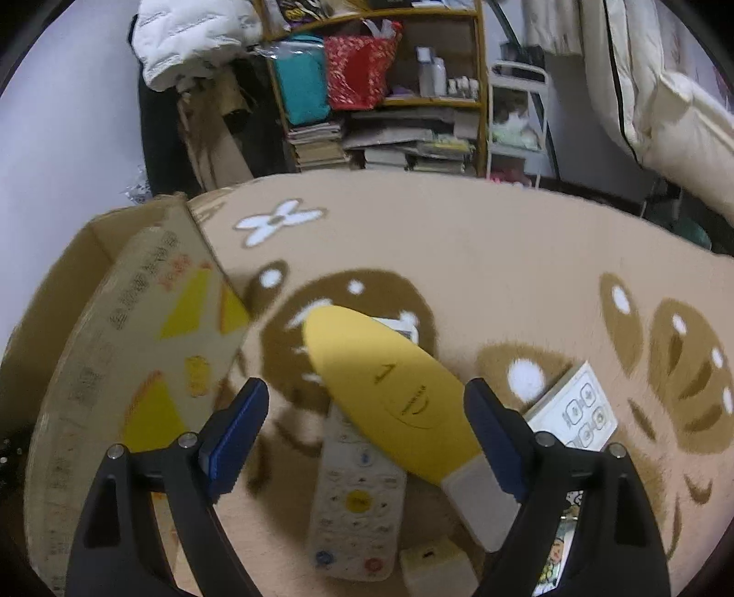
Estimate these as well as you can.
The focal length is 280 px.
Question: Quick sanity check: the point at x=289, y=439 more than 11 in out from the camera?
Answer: Nope.

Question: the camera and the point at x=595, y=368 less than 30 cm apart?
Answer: Yep.

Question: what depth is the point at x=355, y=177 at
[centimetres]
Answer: The depth is 34.4 cm.

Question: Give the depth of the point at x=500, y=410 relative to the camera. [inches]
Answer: 3.3 in from the camera.

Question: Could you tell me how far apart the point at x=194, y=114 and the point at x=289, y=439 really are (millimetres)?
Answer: 1048 mm or so.

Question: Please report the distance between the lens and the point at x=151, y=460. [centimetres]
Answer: That's 5.6 cm.

